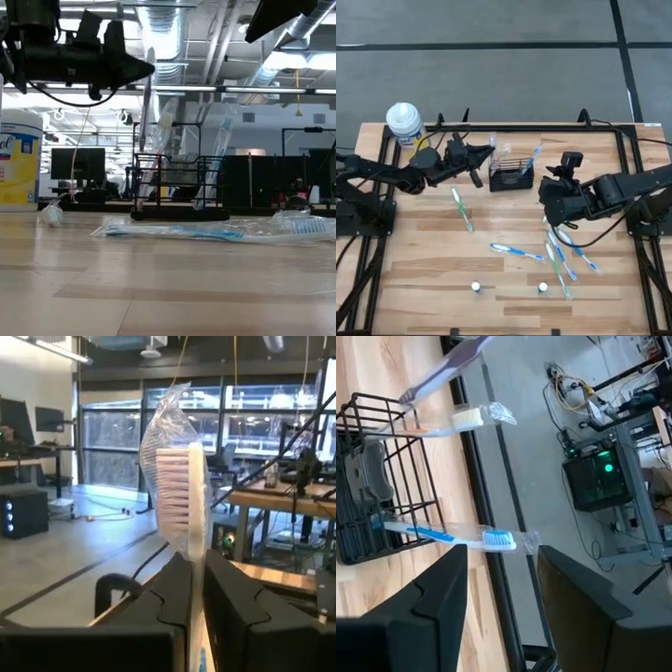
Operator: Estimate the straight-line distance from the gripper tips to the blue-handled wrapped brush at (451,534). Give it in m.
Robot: 0.193 m
